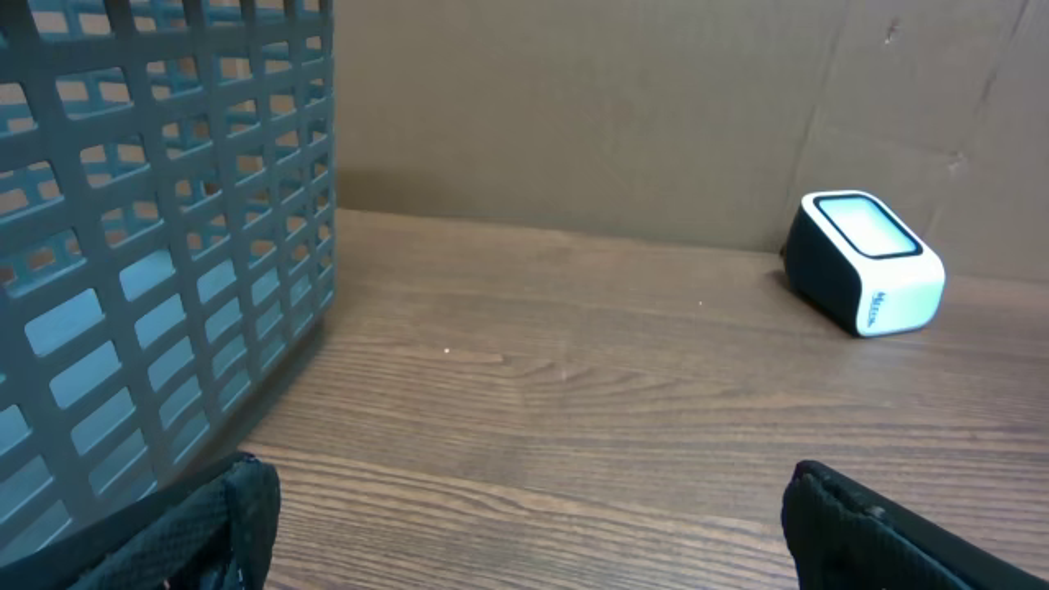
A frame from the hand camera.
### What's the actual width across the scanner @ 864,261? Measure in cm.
14.2 cm.

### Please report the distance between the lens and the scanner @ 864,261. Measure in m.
0.436 m.

